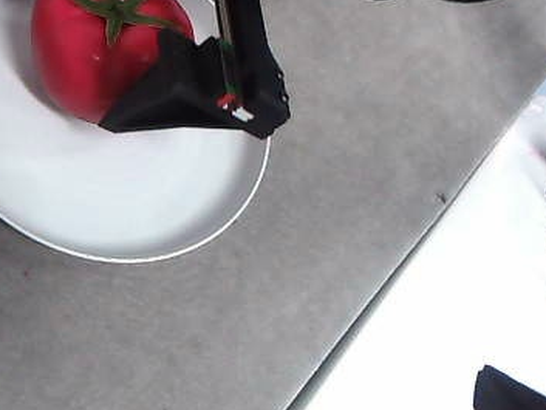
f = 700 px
Say which is nearer to the lens: pixel (368, 296) or pixel (23, 378).

Pixel (23, 378)

Report the depth value at pixel (175, 53).

12.3 inches

Find the distance between pixel (25, 110) and the camera.

14.3 inches

I want to know how far pixel (187, 322) is from the camera.

14.7 inches

